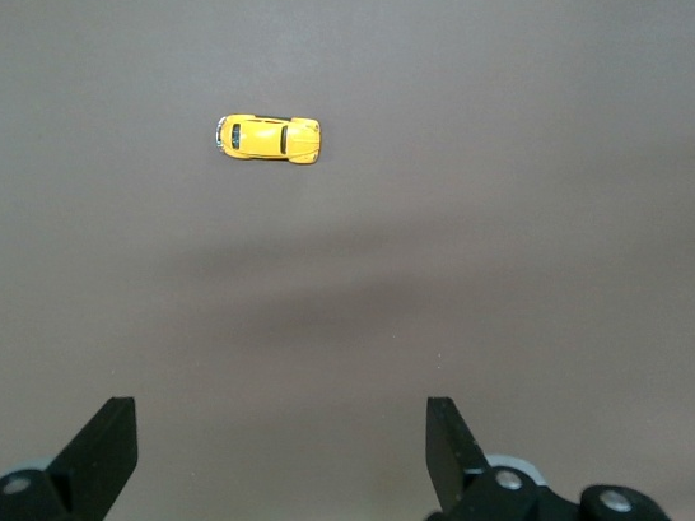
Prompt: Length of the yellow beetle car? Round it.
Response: About 11 cm.

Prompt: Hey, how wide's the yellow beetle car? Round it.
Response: Just about 4 cm.

